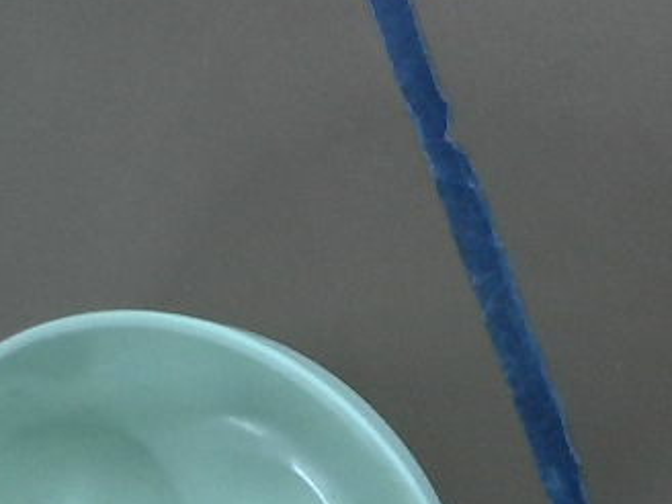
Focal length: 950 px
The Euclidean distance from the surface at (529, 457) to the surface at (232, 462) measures 7.1 centimeters.
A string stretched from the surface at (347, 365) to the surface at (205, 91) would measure 7.8 centimeters.
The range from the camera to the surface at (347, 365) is 23.5 centimeters.
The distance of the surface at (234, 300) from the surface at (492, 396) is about 6.8 centimeters.
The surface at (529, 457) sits 22.5 centimeters from the camera.
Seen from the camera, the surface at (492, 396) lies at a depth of 22.6 centimeters.
